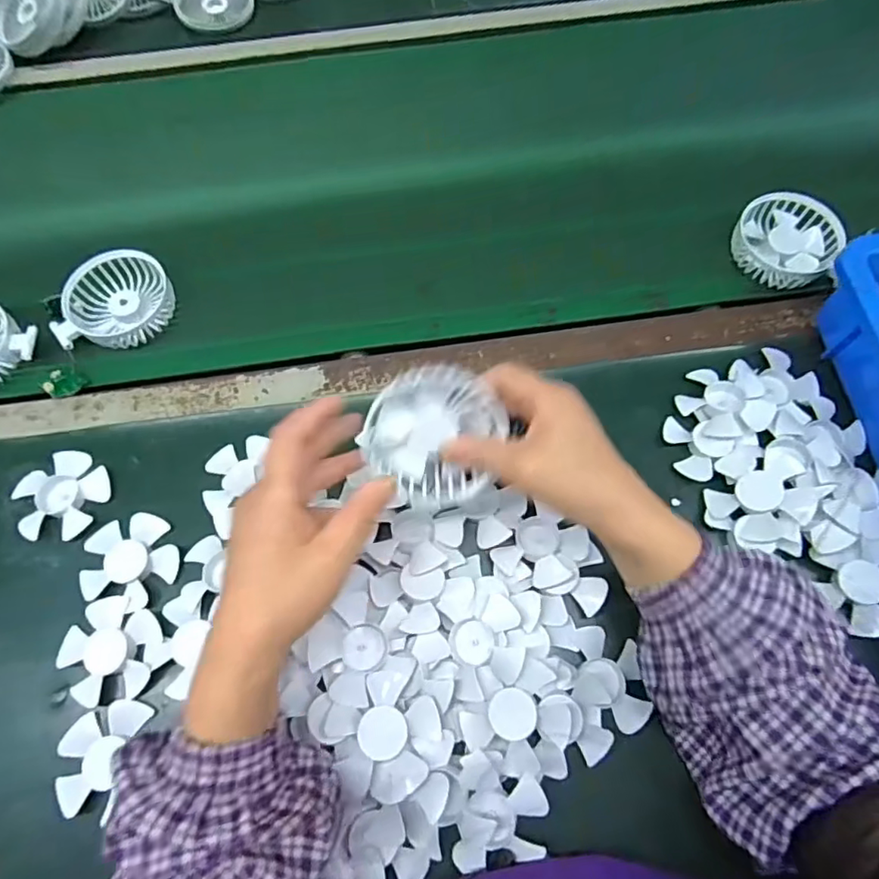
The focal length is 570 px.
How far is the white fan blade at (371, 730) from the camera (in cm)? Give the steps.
Endpoints: (354, 672), (354, 796)
Actual size ~ 8.0 cm
Size in the image = 796 - 672 = 124 px
Depth = focal length * actual size / size in the image = 570 * 8.0 / 124 = 36.8 cm
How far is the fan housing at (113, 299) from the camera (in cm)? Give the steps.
Endpoints: (60, 299), (176, 299)
Actual size ~ 10.7 cm
Size in the image = 176 - 60 = 116 px
Depth = focal length * actual size / size in the image = 570 * 10.7 / 116 = 52.6 cm
